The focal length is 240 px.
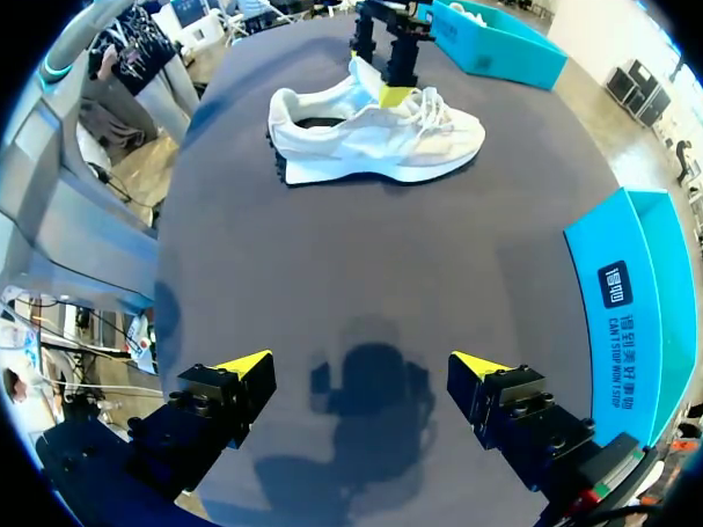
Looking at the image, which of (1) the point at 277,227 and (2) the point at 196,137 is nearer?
(1) the point at 277,227

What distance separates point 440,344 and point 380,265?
0.113m

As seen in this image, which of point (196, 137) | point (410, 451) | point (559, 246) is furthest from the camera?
point (196, 137)

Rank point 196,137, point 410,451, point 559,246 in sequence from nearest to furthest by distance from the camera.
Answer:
point 410,451 → point 559,246 → point 196,137

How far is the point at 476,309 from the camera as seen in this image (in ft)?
0.825

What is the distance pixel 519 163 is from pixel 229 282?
46.8 centimetres

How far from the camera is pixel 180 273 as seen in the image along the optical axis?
297 mm

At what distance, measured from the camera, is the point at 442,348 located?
24.4 centimetres

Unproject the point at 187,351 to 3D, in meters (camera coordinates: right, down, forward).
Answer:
(-0.228, 0.119, 0.264)

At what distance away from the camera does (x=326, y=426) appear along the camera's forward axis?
22.9 cm

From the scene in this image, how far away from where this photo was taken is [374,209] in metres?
0.297

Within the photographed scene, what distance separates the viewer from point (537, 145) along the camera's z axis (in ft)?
1.031

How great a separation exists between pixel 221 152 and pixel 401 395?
0.462 m

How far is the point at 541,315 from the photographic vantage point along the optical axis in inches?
9.39

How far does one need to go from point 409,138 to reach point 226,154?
0.307 meters

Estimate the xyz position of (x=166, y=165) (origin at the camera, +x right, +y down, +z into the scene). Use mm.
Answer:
(-1529, -808, 1447)

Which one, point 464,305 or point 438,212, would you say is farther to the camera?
point 438,212

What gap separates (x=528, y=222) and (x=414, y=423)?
303mm

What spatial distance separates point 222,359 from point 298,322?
0.378 feet

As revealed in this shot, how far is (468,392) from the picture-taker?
0.279 feet

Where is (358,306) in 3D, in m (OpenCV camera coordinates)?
(0.008, 0.047, 0.265)

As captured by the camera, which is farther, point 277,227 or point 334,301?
point 277,227

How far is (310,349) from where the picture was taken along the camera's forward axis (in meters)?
0.256
